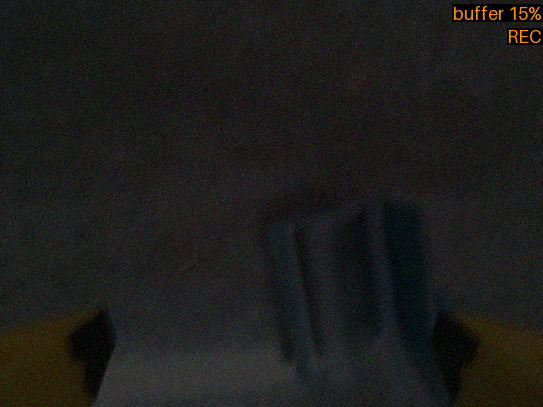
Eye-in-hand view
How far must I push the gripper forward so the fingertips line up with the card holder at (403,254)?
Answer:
Roughly 11.4 centimeters.
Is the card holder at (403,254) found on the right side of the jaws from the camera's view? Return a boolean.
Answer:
True
